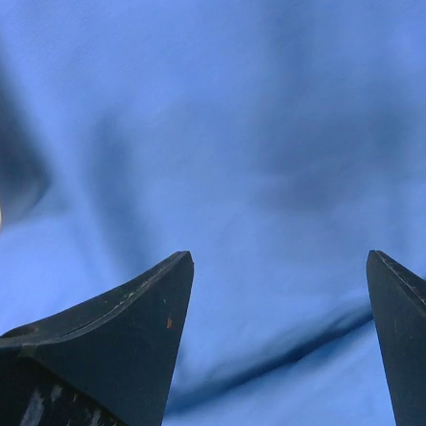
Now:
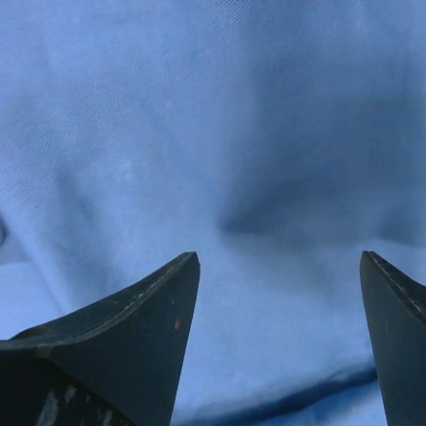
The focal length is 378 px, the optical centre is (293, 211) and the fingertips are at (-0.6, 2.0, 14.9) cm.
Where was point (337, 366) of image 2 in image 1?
[340, 311]
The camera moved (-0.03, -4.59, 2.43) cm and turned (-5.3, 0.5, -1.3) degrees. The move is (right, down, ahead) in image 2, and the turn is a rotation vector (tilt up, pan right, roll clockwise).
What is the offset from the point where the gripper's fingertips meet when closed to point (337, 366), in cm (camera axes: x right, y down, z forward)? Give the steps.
Same point in image 1: (340, 311)
Lens distortion: small
Without the rotation = (340, 311) rotated by (5.3, -0.5, 1.3) degrees = (334, 275)
Parallax in y = 275 − 366 = -91 px
Pixels from centre = 275 − 211 = 64 px
Depth = (focal length × move down − pixels from centre × move ahead) / parallax = (378 × (-4.59) − 64 × 2.43) / (-91) = (-1735.02 − 155.52) / (-91) = -1890.54 / (-91) = 20.8 cm
Right of the camera = (x − centre x) × depth / focal length = (337 − 293) × 20.8 / 378 = 2.4 cm
Down from the camera = (y − centre y) × depth / focal length = (366 − 211) × 20.8 / 378 = 8.5 cm
Offset = (right, down, depth) − fingertips = (2.4, 8.5, 20.8) − (-0.6, 2.0, 14.9) = (3.0, 6.5, 5.9) cm
Is that point where the fingertips would close? no
